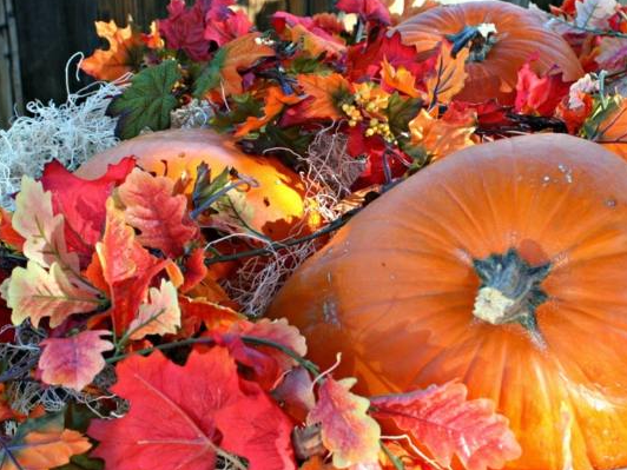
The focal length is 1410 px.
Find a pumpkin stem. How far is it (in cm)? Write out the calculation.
Pixel: (509, 290)
Opposite edges: (502, 253), (515, 320)
Apparent span = √((515 - 502)² + (320 - 253)²) = 68 px
Actual span ≈ 4.9 cm
Distance from the camera = focal length × actual span / apparent span = 1410 × 4.9 / 68 = 101.6 cm
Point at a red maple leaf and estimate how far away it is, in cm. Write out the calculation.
Pixel: (185, 423)
Opposite edges: (91, 425), (286, 421)
Apparent span = √((286 - 91)² + (425 - 421)²) = 195 px
Actual span ≈ 12.5 cm
Distance from the camera = focal length × actual span / apparent span = 1410 × 12.5 / 195 = 90.4 cm
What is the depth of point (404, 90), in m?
1.210
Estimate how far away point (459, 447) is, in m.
0.907
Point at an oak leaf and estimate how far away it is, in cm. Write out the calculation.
Pixel: (451, 425)
Opposite edges: (373, 397), (520, 454)
Apparent span = √((520 - 373)² + (454 - 397)²) = 158 px
Actual span ≈ 10.2 cm
Distance from the camera = focal length × actual span / apparent span = 1410 × 10.2 / 158 = 91.0 cm
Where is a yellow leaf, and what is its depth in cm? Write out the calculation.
Pixel: (45, 295)
Opposite edges: (0, 289), (99, 302)
Apparent span = √((99 - 0)² + (302 - 289)²) = 100 px
Actual span ≈ 6.5 cm
Distance from the camera = focal length × actual span / apparent span = 1410 × 6.5 / 100 = 91.7 cm
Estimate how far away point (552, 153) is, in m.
1.080
